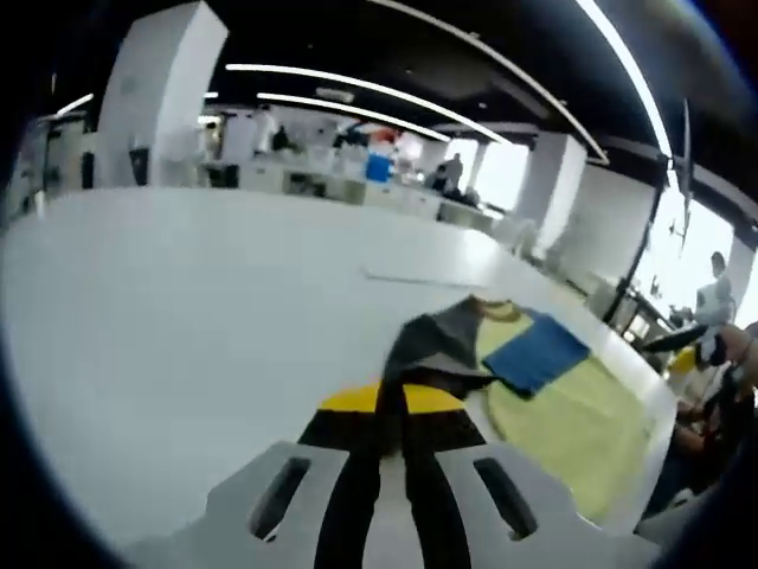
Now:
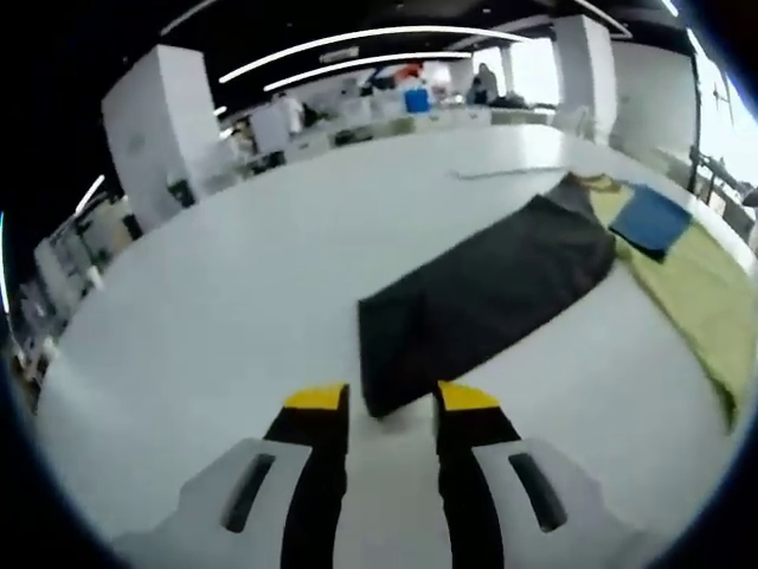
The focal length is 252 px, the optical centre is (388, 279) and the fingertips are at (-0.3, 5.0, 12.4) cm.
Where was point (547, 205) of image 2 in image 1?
[430, 327]
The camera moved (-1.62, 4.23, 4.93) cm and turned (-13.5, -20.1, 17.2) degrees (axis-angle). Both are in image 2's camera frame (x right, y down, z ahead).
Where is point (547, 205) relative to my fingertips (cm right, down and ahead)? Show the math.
In image 1: (430, 327)
Lens distortion: too large to triangulate
Estimated depth ≈ 24.9 cm
Right of the camera ≈ 19.1 cm
Down from the camera ≈ -8.8 cm
From the fingertips = (right, down, depth) - fingertips = (19.1, -8.8, 24.9) - (-0.3, 5.0, 12.4) = (19.4, -13.8, 12.5) cm
Between the fingers? no
